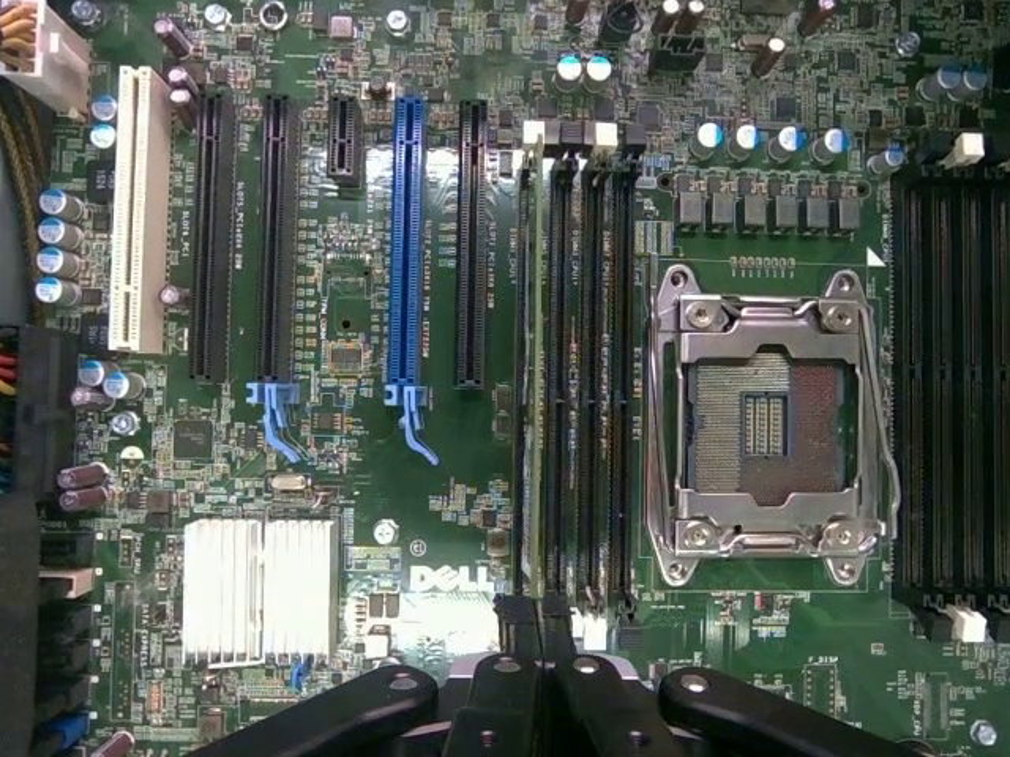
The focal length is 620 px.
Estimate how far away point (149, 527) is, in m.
0.199
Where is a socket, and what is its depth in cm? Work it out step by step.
Position in the image: (769, 418)
Endpoints: (770, 555), (777, 298)
Size in pixels = √((777 - 770)² + (555 - 298)²) = 257 px
True size ≈ 8.4 cm
Depth = focal length × true size / size in pixels = 620 × 8.4 / 257 = 20.3 cm
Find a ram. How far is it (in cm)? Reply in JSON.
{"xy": [535, 380], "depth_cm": 20.2}
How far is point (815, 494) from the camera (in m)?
0.202
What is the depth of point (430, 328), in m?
0.204
